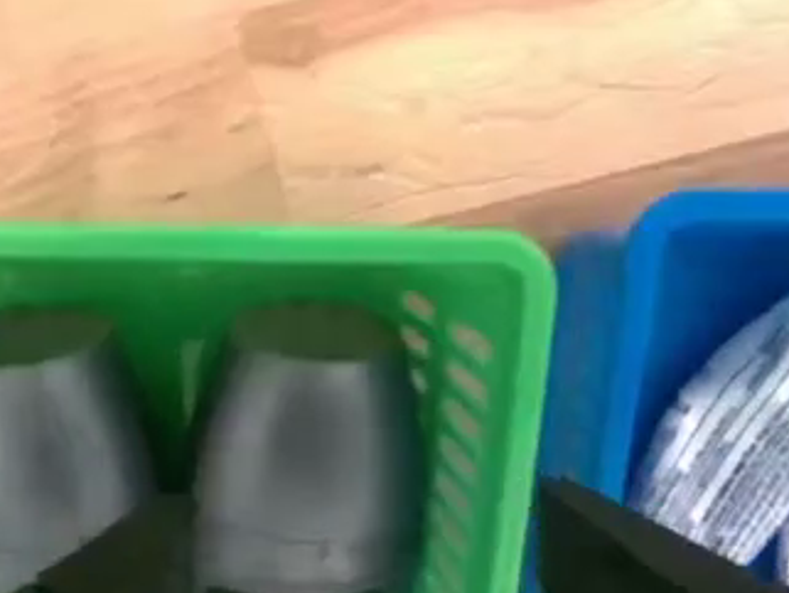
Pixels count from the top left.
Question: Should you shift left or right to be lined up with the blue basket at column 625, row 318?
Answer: Right

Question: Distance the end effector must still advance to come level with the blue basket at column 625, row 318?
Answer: 37 millimetres

